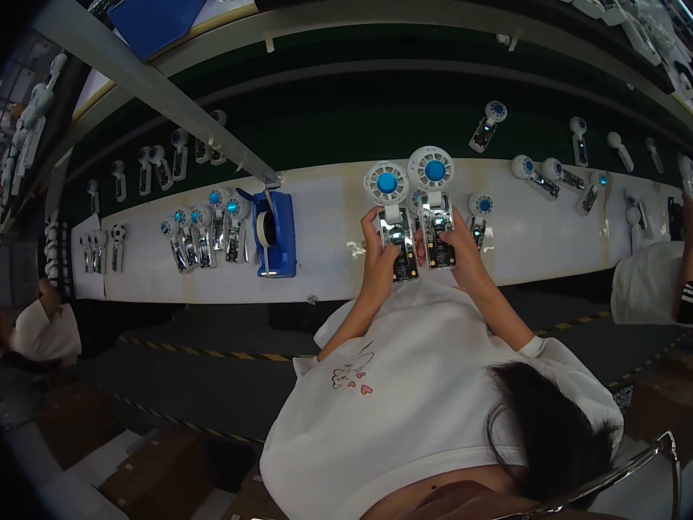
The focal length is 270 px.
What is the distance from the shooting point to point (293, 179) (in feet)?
2.117

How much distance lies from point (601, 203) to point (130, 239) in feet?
5.044

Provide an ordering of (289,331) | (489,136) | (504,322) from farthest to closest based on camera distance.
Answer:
1. (289,331)
2. (489,136)
3. (504,322)

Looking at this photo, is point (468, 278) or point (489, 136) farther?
point (489, 136)

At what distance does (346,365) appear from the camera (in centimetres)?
32.8

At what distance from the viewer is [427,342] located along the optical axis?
0.301 meters

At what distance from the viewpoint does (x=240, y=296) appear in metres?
0.675

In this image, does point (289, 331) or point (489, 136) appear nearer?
point (489, 136)

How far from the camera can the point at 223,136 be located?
40.2cm

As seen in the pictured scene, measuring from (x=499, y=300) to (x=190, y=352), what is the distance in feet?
5.797

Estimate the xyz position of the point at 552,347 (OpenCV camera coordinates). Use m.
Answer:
(0.308, 0.137, 0.298)

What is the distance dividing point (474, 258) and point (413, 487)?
0.279 metres

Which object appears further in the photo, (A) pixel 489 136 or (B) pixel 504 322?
(A) pixel 489 136

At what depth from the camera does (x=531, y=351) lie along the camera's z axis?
1.085 ft

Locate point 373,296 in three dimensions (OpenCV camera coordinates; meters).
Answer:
(0.036, 0.049, 0.357)

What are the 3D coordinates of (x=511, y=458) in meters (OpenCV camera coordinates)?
(0.120, 0.153, 0.130)

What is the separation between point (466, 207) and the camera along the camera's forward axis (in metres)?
0.585

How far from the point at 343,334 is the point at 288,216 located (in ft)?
1.155

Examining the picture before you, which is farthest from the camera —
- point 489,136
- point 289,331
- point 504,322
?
point 289,331

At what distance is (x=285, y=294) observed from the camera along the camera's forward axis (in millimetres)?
666

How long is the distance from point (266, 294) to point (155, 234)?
41.0 centimetres

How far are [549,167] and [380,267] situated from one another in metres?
0.572

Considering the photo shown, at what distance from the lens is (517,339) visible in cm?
33.6
